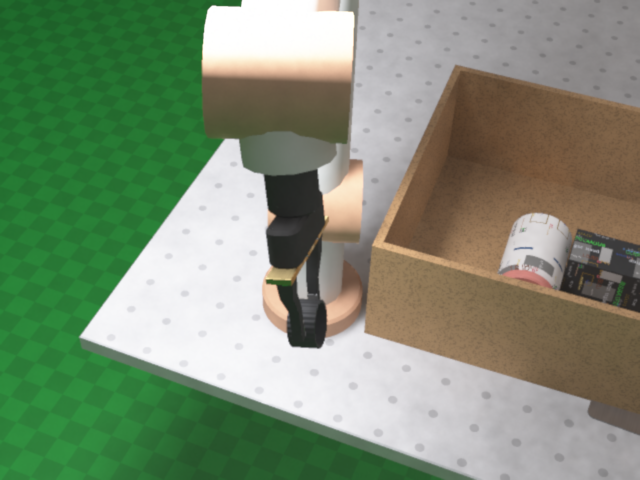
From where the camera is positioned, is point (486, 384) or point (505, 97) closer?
point (486, 384)

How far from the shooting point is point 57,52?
3.197 metres

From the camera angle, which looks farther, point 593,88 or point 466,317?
point 593,88

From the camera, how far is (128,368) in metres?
2.364

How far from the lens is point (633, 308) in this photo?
4.598ft

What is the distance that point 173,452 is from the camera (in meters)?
2.212

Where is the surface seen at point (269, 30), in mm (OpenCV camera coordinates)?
(-38, -159, 785)

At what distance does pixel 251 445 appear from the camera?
2230 millimetres

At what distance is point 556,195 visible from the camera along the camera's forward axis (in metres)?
1.584

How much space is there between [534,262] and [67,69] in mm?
2132

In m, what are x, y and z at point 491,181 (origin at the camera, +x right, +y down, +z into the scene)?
(0.266, -0.091, 1.602)

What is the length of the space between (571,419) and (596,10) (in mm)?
946

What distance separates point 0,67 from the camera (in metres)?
3.135

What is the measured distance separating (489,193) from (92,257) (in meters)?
1.321

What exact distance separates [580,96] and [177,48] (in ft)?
6.452

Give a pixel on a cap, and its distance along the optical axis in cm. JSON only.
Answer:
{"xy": [311, 324], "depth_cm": 90.5}

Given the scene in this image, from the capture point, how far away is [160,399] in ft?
7.568
